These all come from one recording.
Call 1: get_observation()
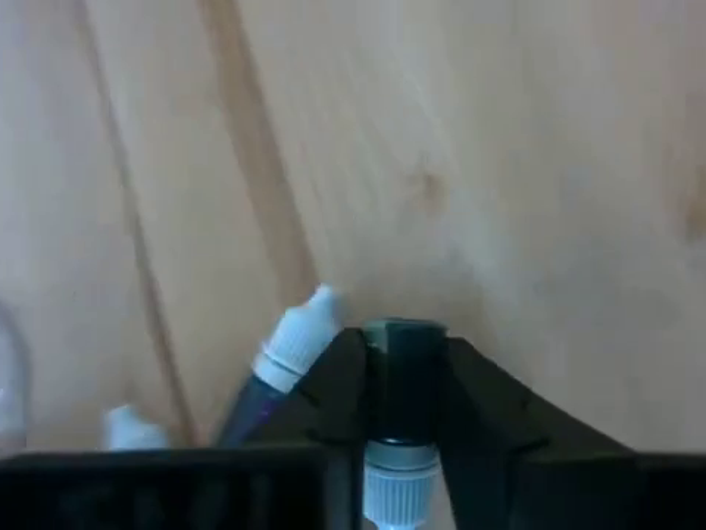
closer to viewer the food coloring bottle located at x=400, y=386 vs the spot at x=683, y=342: The food coloring bottle located at x=400, y=386
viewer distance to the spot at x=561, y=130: 12.5 cm
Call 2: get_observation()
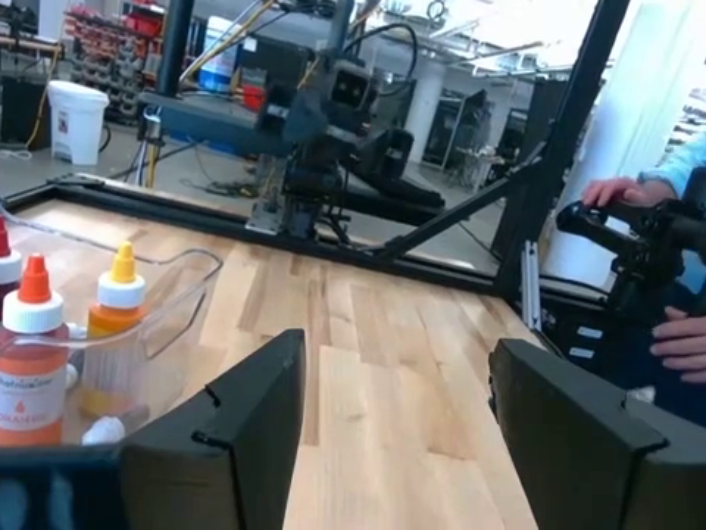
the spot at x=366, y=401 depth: 35.9 cm
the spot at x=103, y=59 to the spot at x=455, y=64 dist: 247.1 cm
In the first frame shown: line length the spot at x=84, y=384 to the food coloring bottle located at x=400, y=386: 9.6 cm
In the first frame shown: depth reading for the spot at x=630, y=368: 11.5 cm
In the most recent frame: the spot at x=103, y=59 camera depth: 336.1 cm
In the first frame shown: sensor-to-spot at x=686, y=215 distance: 11.8 cm
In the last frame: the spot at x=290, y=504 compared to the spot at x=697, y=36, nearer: The spot at x=290, y=504
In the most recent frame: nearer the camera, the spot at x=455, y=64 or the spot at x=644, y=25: The spot at x=644, y=25
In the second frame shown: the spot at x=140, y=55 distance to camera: 343.6 cm
